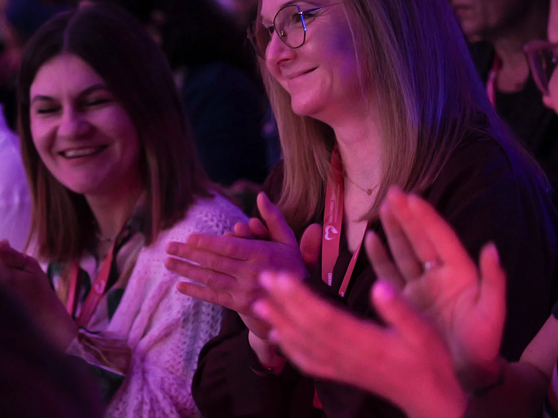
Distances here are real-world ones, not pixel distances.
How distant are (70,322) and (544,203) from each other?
88 cm

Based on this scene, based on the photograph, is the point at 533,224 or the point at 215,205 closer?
the point at 533,224

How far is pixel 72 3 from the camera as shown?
3.82 meters

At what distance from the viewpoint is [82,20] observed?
2.02 meters

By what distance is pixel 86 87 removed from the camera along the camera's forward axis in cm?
198

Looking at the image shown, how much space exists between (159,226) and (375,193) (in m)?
0.56

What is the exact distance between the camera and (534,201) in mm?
1466

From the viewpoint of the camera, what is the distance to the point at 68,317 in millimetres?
1675

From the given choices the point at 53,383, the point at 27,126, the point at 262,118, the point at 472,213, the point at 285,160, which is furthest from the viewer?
the point at 262,118

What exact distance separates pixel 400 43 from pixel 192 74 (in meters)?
1.54

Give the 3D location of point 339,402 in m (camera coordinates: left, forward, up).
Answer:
(-0.08, 1.21, -0.26)

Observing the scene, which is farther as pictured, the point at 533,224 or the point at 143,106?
the point at 143,106

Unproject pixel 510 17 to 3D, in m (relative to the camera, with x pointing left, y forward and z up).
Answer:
(-0.61, 2.38, 0.51)

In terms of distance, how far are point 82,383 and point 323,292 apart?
0.50m

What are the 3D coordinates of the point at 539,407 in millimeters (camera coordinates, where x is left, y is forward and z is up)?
(-326, 1150, -250)

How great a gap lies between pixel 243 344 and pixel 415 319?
2.49 feet

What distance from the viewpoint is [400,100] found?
152 centimetres

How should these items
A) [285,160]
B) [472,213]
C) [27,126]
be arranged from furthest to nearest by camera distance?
[27,126], [285,160], [472,213]

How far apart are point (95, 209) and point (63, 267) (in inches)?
6.2

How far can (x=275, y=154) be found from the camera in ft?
9.65

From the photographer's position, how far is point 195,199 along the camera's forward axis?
1.98 m

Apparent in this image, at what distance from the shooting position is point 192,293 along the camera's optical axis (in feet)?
4.35

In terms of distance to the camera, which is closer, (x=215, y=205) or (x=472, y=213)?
(x=472, y=213)
